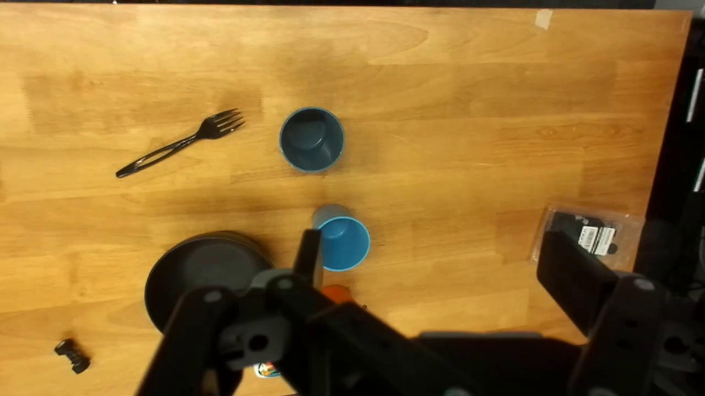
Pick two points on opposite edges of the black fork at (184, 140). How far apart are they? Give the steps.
Real size ≈ 15.8 cm
Endpoints: (127, 165), (241, 116)
Size in pixels = √((241 − 127)² + (165 − 116)²) = 124 px
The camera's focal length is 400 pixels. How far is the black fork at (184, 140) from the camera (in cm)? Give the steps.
Distance = focal length × real size ÷ size in pixels = 400 × 15.8 ÷ 124 = 51.0 cm
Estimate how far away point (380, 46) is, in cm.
53.6
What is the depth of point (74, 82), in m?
0.477
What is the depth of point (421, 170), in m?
0.604
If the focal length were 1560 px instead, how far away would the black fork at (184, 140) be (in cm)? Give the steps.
Distance = focal length × real size ÷ size in pixels = 1560 × 15.8 ÷ 124 = 198.8 cm
